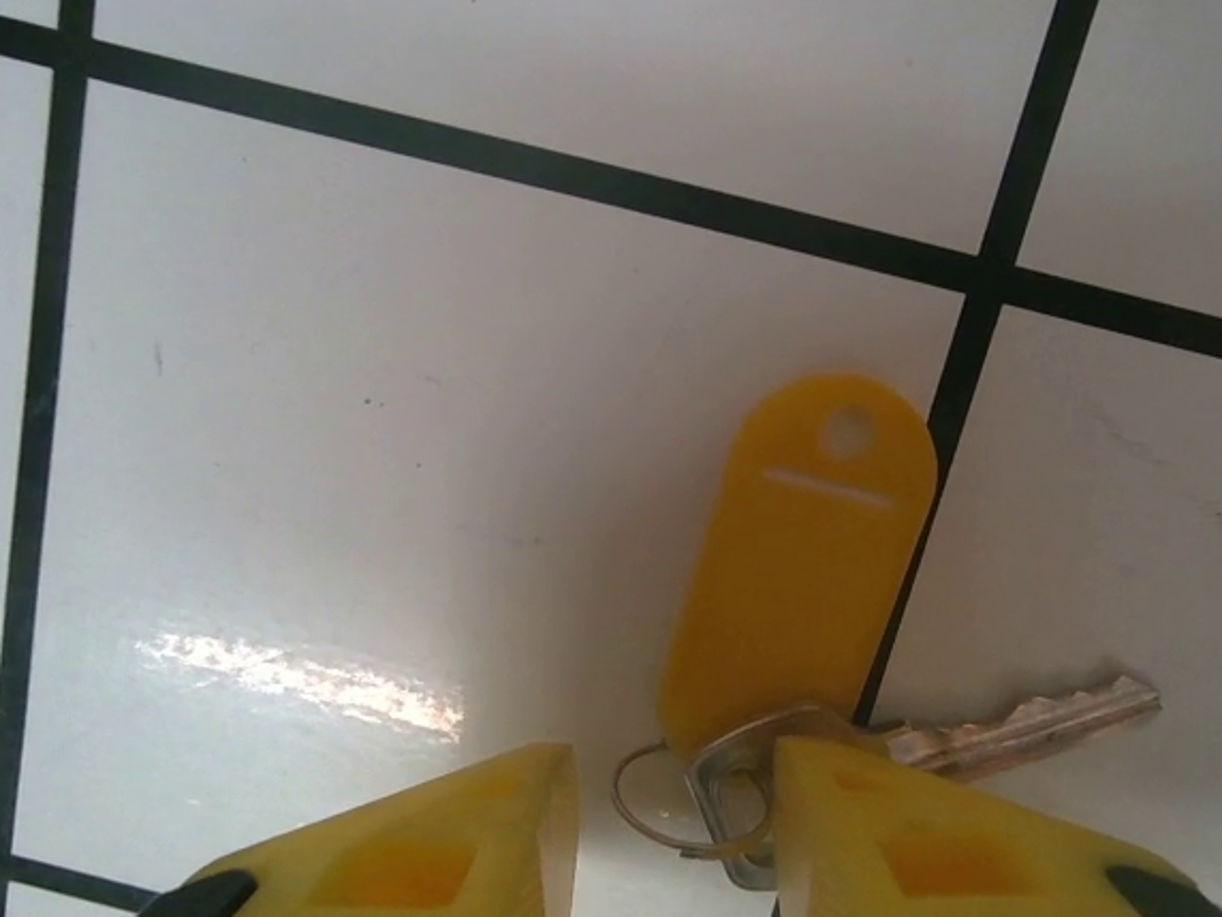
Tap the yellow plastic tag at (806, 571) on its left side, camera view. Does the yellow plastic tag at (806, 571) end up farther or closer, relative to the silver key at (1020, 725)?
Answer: closer
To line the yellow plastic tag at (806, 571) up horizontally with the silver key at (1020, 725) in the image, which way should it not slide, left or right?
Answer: left
